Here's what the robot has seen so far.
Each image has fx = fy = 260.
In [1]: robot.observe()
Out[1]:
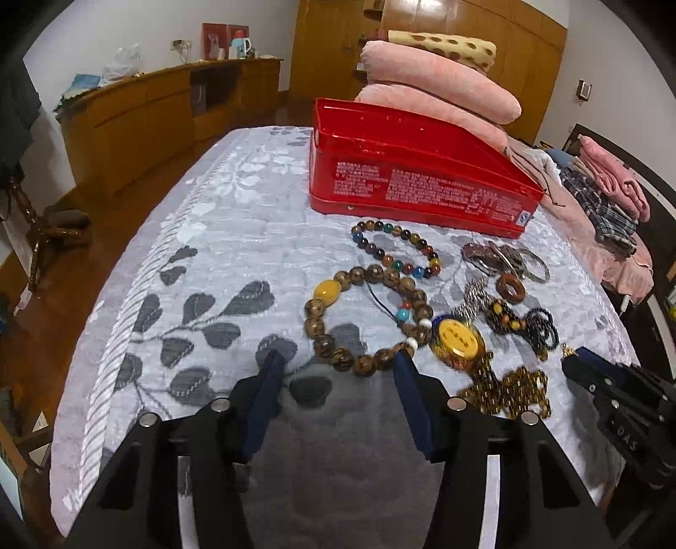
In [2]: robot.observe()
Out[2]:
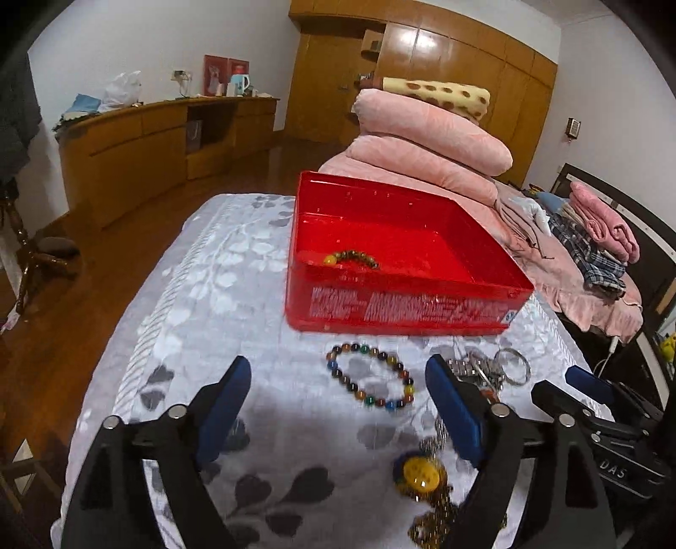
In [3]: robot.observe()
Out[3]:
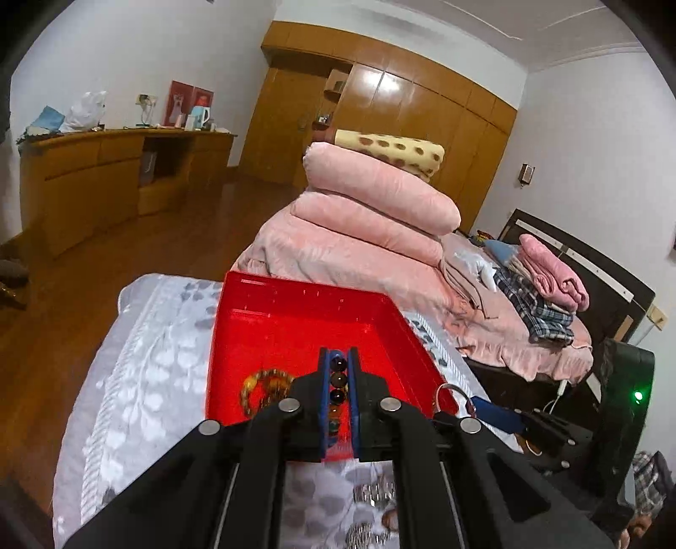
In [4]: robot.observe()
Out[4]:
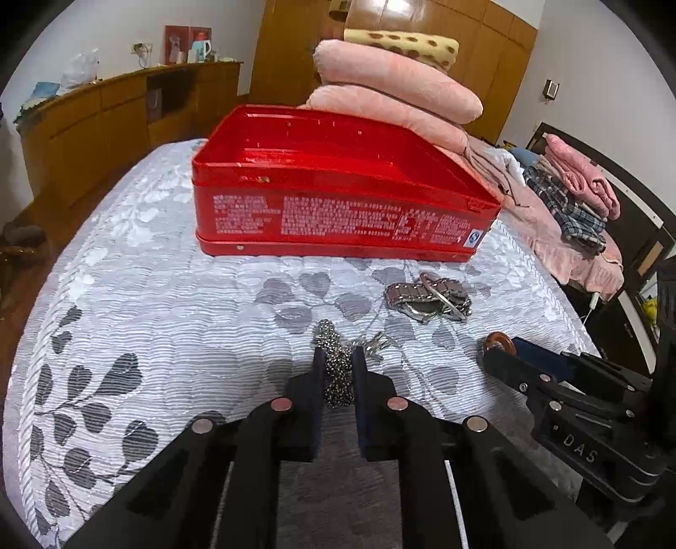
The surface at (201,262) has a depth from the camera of 162 mm.
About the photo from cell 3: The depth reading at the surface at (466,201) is 3097 mm.
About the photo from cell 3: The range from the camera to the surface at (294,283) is 359 mm.
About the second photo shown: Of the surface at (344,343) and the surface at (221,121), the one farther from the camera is the surface at (221,121).
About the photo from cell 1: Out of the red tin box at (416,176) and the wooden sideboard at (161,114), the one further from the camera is the wooden sideboard.
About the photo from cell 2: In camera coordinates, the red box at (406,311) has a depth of 205 mm.
